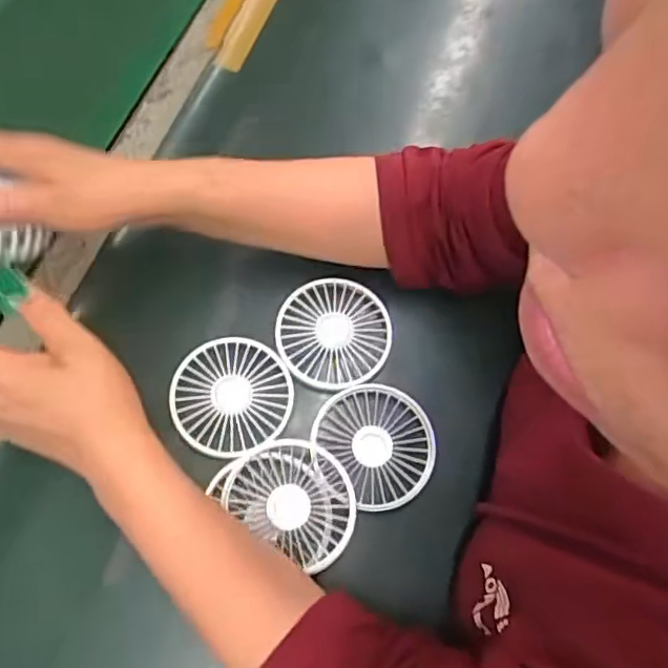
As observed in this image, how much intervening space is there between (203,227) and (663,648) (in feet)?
1.129

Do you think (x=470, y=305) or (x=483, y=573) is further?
(x=470, y=305)

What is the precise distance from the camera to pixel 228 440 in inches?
17.18

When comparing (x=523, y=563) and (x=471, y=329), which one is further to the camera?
(x=471, y=329)

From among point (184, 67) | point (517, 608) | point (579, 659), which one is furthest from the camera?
point (184, 67)

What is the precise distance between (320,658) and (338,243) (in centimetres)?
27.0

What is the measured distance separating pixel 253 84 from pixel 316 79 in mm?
63

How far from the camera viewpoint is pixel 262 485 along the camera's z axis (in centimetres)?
42.1

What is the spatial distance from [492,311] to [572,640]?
291 millimetres

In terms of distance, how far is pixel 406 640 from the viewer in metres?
0.347

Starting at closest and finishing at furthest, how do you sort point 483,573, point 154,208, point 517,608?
point 517,608 < point 483,573 < point 154,208

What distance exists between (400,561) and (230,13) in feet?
1.608

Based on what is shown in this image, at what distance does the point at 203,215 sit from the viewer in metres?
0.408

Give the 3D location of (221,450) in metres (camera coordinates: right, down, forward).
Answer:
(-0.080, 0.082, 0.434)

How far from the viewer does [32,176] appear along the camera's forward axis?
1.206ft

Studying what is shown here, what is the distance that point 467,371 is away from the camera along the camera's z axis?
49.0 centimetres

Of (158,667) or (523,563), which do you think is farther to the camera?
(158,667)

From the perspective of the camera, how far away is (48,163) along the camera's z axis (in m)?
0.372

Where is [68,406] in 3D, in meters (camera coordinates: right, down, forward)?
(-0.146, 0.040, 0.339)

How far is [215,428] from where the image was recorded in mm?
438

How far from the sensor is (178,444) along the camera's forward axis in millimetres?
440

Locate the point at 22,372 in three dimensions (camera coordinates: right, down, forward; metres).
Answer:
(-0.169, 0.021, 0.335)
